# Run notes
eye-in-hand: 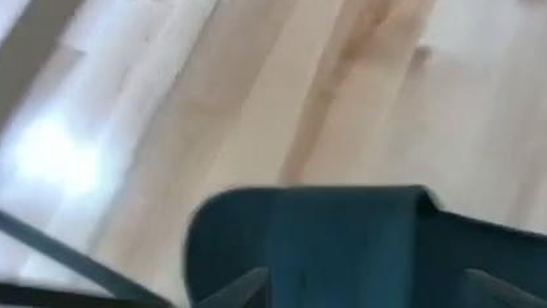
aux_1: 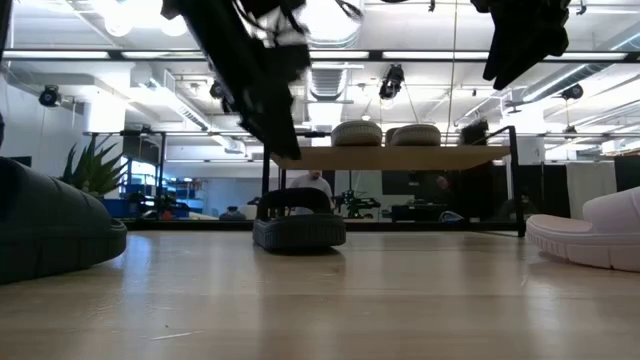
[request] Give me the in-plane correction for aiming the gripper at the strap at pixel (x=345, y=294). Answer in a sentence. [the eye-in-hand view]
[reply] Shift 0.3 centimetres to the left and 4.5 centimetres down.
